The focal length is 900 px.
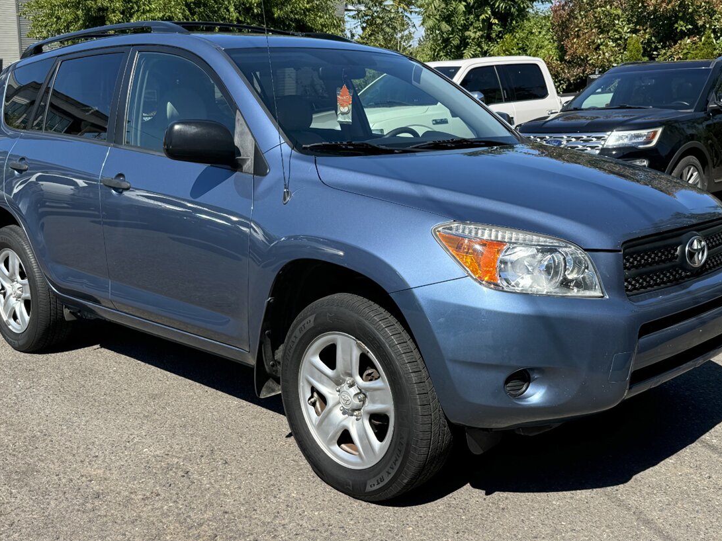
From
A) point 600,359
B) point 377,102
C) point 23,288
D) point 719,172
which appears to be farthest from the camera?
point 719,172

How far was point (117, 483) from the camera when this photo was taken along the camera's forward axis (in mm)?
3716

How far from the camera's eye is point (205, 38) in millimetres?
4323

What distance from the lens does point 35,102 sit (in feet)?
17.7

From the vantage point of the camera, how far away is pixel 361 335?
331cm

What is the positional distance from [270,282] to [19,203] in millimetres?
2237

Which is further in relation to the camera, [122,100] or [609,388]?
[122,100]

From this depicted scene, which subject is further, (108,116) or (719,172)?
(719,172)

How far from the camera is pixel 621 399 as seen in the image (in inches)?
125

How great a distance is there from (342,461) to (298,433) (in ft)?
0.83

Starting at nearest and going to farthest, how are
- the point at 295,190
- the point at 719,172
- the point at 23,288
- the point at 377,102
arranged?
the point at 295,190 < the point at 377,102 < the point at 23,288 < the point at 719,172

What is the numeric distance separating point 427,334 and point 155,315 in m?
1.72

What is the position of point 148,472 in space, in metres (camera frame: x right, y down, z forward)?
(-0.90, 0.86, 3.81)

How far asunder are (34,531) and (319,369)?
1.20 m

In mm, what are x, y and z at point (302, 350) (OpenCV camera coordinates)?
(-234, 318, 3580)

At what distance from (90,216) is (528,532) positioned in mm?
2682

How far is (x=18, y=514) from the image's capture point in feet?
11.3

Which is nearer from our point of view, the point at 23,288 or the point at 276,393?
the point at 276,393

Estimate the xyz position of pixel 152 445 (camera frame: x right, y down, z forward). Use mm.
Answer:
(-949, 797, 4102)

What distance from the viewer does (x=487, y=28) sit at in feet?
93.9

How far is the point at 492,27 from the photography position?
28.5 meters

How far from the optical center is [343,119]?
4.18 meters

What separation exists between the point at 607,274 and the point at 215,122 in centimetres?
179
